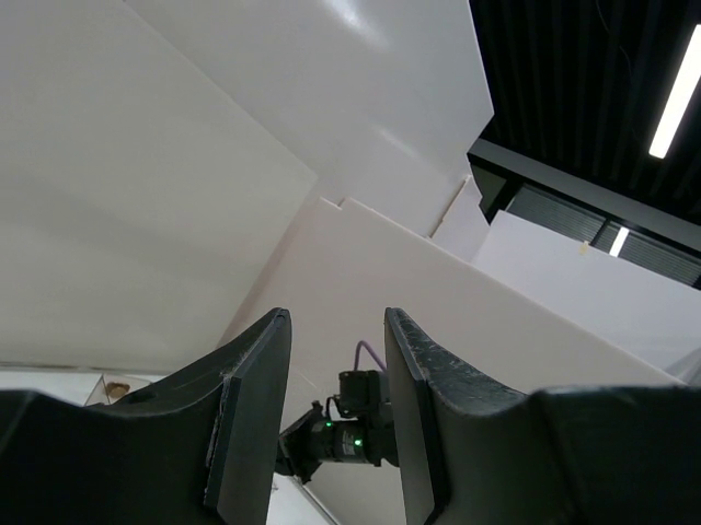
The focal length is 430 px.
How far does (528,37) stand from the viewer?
8.912ft

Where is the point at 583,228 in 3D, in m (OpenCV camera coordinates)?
(2.056, -0.364, 3.814)

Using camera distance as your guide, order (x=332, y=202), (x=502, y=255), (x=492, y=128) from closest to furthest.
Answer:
(x=332, y=202)
(x=502, y=255)
(x=492, y=128)

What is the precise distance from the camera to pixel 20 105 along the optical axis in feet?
1.728

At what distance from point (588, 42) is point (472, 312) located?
2.467 metres

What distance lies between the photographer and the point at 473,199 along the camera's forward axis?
1928 mm

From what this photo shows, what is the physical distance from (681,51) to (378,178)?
2122mm

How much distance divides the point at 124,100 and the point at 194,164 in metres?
0.161

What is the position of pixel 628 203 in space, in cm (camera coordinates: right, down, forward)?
(239.2, -56.4, 370.0)

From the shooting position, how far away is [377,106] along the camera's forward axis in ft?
3.525

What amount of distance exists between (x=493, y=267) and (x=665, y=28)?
4.943 ft

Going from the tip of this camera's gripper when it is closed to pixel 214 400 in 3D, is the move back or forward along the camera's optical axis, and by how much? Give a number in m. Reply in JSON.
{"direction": "back", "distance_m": 0.078}

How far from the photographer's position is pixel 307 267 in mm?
1010

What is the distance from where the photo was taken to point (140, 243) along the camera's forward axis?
75.3cm

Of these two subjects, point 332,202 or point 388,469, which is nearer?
point 388,469

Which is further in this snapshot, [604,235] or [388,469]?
[604,235]

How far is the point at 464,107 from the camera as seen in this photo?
4.737 feet

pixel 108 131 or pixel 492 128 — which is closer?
pixel 108 131

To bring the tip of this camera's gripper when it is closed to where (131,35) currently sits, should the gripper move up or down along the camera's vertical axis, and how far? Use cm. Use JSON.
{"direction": "up", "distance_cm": 33.8}

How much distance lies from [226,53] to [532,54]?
8.883 ft

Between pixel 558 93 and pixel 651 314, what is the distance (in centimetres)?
190.5

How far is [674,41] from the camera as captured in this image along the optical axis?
220.8cm

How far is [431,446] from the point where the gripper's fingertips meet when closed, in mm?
86

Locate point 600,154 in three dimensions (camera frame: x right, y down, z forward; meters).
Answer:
(2.002, -0.924, 3.442)

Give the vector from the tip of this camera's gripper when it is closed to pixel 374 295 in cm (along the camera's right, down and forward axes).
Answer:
(5.0, 4.2, 77.5)

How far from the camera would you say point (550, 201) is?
3.985 meters

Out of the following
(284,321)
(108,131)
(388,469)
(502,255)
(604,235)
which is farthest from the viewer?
(604,235)
